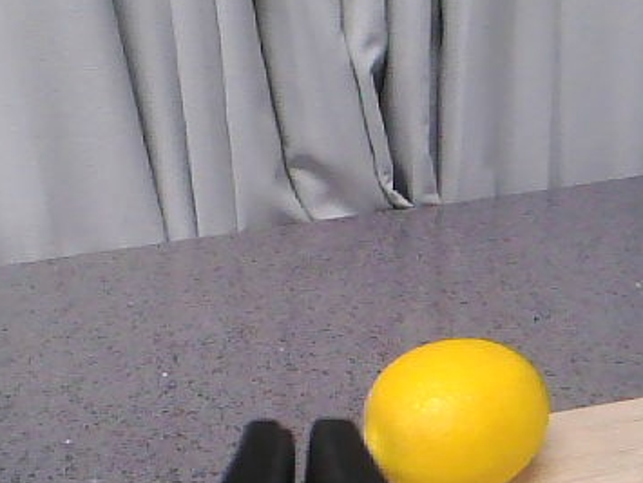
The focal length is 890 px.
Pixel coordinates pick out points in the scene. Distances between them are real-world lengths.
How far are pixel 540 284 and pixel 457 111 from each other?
180mm

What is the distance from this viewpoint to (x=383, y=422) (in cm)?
36.4

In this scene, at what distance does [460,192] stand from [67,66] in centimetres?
33.4

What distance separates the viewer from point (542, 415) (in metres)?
0.375

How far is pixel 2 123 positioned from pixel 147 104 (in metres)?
0.106

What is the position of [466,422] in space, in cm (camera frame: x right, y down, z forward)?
(5.7, 7.2, 35.6)

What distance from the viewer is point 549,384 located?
50.1 centimetres

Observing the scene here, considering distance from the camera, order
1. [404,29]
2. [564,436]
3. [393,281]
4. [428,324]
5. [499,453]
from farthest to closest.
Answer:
[404,29]
[393,281]
[428,324]
[564,436]
[499,453]

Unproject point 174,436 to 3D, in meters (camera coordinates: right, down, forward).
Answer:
(-0.078, 0.103, 0.472)

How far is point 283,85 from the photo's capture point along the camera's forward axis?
2.272 ft

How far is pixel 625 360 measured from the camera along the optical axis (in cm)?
52.1

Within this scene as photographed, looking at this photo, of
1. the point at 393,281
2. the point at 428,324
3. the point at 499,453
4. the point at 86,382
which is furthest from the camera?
the point at 393,281

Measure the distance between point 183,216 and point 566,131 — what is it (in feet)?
1.135

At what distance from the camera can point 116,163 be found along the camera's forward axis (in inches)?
26.69

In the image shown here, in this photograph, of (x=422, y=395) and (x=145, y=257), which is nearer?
(x=422, y=395)

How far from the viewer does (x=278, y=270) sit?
653 mm

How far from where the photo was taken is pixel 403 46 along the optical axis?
2.246 feet

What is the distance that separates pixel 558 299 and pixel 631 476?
0.672 feet

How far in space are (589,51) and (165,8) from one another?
1.196 ft

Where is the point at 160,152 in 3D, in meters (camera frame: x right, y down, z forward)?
(-0.126, -0.069, 0.694)

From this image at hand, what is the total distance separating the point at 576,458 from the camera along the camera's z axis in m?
0.411

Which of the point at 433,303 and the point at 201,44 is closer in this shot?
the point at 433,303

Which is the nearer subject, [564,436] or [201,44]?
[564,436]
